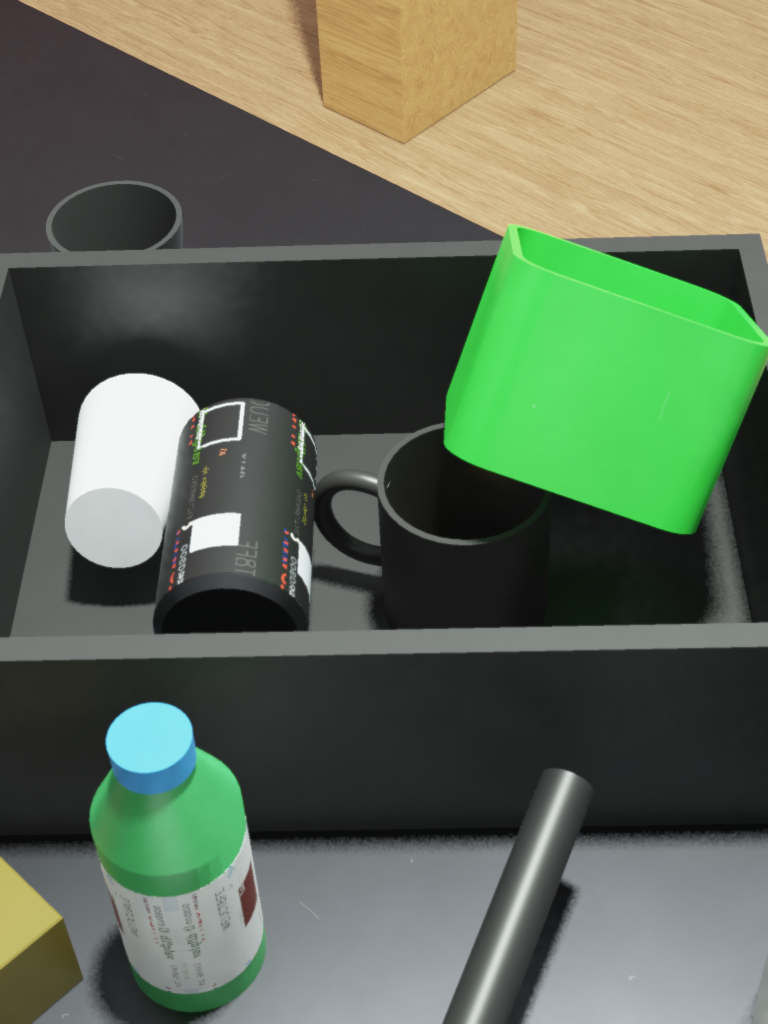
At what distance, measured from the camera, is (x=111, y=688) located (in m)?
0.651

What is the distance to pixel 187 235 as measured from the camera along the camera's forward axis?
102.8cm

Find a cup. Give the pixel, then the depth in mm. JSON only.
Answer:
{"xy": [125, 468], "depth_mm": 779}

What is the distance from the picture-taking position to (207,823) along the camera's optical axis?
59.3cm

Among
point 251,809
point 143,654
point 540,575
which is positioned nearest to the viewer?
point 143,654

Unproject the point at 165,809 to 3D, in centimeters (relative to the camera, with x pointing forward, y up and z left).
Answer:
(58.4, -10.5, 7.7)

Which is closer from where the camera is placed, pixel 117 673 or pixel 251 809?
pixel 117 673

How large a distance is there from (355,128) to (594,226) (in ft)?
1.390

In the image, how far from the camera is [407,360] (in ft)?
2.804

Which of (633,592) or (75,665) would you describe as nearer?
(75,665)

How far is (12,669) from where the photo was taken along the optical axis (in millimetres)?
643

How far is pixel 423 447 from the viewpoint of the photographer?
77.5 centimetres

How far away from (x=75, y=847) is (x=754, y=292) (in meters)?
0.400

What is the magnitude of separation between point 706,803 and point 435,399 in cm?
27.2

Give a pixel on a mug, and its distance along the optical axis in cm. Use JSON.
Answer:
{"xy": [449, 510], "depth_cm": 81.2}

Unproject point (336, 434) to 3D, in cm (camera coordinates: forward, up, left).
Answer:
(89.2, 4.2, 2.6)

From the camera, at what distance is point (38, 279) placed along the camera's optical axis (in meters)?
0.818

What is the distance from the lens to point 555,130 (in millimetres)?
2453

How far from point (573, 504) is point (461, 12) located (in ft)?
5.587
